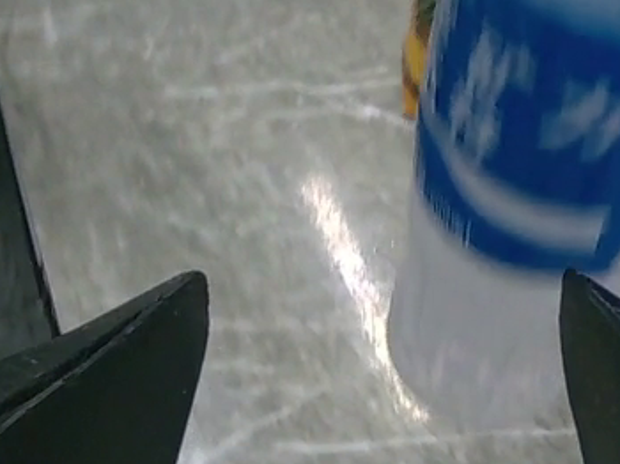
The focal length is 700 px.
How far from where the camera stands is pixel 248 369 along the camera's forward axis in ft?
1.54

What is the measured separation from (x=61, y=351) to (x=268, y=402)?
1.202 feet

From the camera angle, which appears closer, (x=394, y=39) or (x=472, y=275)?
(x=472, y=275)

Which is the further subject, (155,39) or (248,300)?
(155,39)

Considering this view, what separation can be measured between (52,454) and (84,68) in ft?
1.82

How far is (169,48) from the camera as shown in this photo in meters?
0.60

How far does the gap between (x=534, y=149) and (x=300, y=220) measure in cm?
39.8

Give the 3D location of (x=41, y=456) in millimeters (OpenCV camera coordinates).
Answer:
(-32, 27, 89)

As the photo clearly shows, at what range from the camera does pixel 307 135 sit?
54.9cm

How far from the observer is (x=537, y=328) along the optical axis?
6.78 inches

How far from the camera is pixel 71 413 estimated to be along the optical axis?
96 millimetres

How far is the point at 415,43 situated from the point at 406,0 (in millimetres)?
145

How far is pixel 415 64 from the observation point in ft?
1.63

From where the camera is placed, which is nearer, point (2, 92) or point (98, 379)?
point (98, 379)

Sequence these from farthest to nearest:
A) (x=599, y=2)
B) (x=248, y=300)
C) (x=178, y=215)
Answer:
(x=178, y=215) → (x=248, y=300) → (x=599, y=2)

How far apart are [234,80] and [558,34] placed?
0.49 metres

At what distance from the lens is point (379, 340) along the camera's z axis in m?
0.47

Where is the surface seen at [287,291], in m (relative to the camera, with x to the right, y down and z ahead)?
(-0.014, 0.041, 0.492)

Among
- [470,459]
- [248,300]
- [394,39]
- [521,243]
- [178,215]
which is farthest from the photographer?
[394,39]

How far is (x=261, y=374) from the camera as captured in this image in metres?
0.47

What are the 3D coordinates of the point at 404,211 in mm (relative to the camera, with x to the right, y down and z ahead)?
(70, -15, 512)

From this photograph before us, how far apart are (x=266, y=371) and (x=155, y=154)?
19.4 centimetres

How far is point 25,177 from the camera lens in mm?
554
